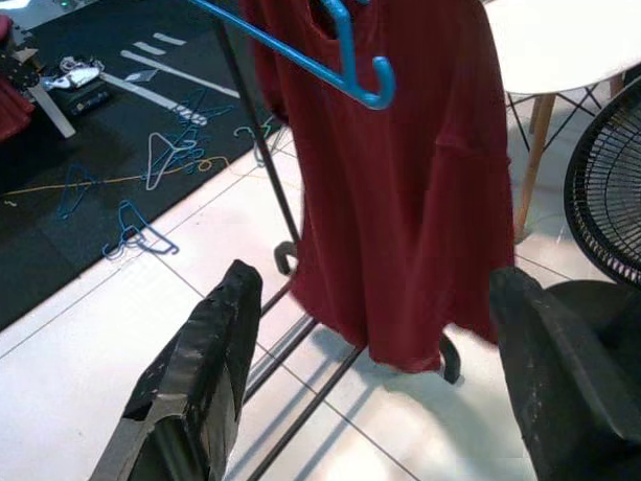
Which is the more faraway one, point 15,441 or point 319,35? point 15,441
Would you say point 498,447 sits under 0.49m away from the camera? nope
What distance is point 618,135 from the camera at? about 0.546m
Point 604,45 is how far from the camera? about 0.822m
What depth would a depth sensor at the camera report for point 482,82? about 0.292m
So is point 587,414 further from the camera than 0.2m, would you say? nope
